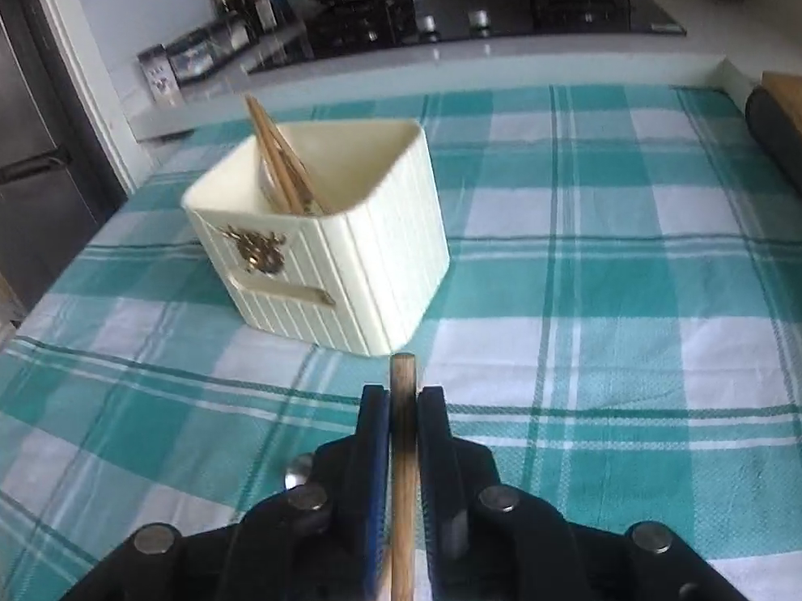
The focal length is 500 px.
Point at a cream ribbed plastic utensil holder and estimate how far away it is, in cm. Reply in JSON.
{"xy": [351, 279], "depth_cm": 30.7}
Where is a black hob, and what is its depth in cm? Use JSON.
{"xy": [383, 19], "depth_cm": 86.5}
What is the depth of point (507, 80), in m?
0.646
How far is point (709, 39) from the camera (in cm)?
58.7
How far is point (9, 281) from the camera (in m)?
1.392
